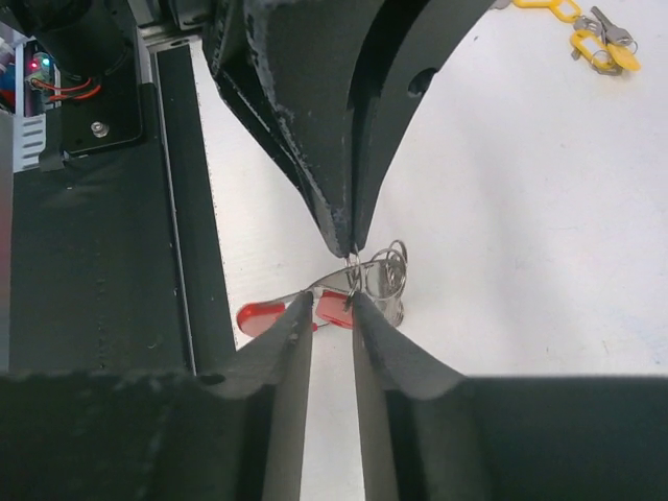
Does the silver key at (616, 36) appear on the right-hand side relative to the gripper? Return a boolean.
true

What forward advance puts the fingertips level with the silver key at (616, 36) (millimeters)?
I'd say 319mm.

